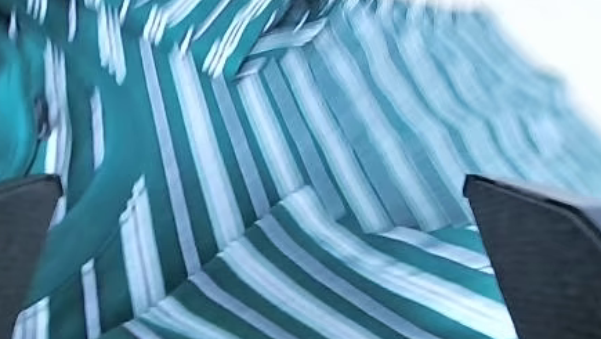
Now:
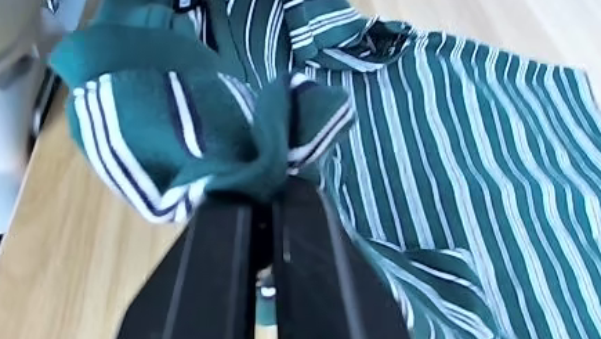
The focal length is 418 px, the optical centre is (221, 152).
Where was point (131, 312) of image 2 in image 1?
on the gripper
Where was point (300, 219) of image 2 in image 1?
on the gripper
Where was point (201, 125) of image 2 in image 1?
moved
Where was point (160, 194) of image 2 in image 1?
moved
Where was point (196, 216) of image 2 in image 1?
on the gripper
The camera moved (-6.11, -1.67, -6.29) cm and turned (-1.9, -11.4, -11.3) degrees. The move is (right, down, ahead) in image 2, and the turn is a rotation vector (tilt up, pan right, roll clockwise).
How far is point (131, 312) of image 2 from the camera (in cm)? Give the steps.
Match in image 1: it moves with the camera, so can't triangulate
Depth by eye: about 6.2 cm
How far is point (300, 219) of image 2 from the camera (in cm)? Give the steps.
Match in image 1: it moves with the camera, so can't triangulate
Depth by eye: about 7.2 cm
